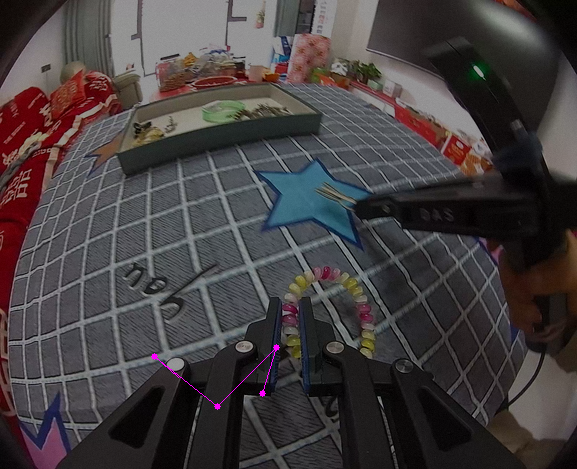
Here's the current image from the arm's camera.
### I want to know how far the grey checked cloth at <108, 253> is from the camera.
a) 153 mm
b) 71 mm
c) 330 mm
a

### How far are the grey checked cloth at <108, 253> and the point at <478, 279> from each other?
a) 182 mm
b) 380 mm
b

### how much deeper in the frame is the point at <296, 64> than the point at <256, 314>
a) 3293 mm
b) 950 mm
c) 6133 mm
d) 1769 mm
d

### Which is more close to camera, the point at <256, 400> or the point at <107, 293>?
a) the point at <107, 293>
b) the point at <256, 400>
b

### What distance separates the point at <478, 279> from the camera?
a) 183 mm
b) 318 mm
a

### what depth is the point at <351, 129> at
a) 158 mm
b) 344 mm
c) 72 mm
b

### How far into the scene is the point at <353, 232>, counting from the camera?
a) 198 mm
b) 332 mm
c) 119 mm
a

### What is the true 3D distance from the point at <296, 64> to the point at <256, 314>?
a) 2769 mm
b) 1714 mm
a

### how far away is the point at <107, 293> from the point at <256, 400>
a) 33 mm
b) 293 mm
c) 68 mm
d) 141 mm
d

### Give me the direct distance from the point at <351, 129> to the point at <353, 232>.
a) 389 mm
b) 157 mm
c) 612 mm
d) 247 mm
d

